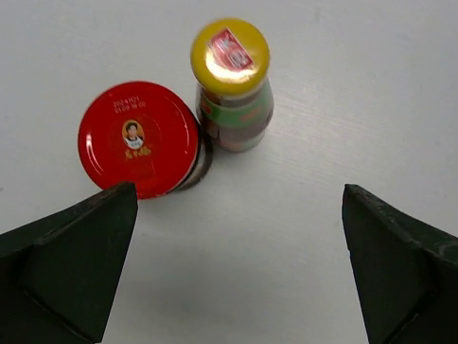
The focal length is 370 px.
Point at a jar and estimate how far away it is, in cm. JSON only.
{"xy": [141, 137], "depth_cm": 20.3}
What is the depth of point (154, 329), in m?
0.32
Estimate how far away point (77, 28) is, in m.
0.34
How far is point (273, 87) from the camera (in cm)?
34.4
